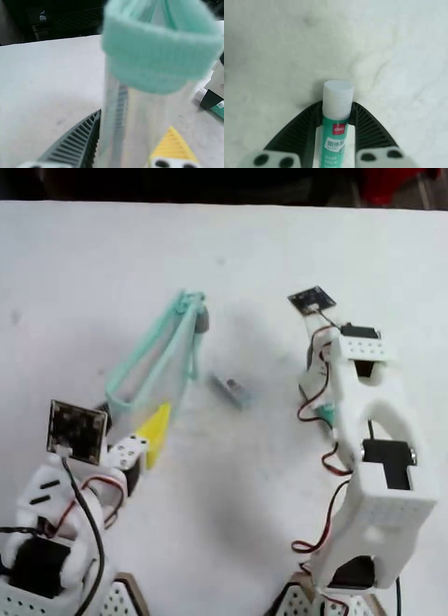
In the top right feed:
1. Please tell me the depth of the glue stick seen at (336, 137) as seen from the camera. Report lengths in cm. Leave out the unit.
12.3
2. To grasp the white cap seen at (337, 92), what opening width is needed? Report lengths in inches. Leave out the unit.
0.9
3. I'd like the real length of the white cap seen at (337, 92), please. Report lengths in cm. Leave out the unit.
3.2
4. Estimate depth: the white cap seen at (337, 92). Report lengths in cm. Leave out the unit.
11.5
